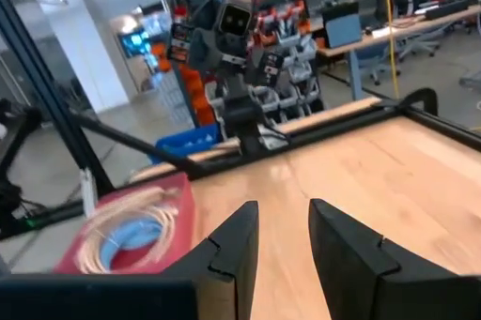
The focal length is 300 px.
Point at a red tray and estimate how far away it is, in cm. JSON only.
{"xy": [127, 256], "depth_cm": 49.2}
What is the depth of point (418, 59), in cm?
422.1
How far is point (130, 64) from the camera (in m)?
5.307
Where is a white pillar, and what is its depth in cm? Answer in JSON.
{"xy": [79, 24], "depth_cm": 487.6}
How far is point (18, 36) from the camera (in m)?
0.554
